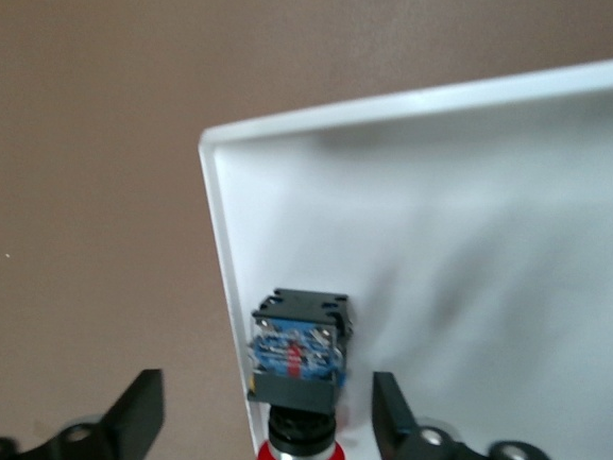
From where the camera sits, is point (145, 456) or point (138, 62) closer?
point (145, 456)

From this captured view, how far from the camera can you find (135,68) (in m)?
0.320

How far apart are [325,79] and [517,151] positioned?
0.134 meters

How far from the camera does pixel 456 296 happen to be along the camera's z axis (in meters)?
0.270

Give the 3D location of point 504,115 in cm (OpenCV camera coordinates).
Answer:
(11.2, -6.5, 23.5)

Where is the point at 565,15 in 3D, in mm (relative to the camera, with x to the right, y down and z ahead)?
(154, -127, 248)

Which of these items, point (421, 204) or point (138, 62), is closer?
point (421, 204)

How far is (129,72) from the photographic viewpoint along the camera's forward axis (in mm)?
322

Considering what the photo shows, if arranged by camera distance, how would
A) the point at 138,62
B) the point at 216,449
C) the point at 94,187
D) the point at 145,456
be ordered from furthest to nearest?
the point at 216,449 > the point at 94,187 > the point at 138,62 > the point at 145,456

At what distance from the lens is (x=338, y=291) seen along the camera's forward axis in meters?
0.283

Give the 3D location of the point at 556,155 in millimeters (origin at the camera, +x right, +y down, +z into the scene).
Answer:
(141, -42, 234)

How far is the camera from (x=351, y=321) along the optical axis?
0.283 meters

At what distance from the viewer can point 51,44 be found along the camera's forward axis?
33.1 cm

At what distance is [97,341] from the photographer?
403 mm

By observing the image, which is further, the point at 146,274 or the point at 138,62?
the point at 146,274

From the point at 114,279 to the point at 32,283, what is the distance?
10.0cm

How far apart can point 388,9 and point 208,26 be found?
0.128 meters

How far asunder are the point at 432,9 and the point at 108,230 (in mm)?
310

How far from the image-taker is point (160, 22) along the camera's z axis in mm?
306

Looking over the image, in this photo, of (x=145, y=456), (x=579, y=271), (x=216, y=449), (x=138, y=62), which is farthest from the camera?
(x=216, y=449)

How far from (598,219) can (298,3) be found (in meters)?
0.232

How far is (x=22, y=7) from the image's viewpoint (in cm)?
32.9
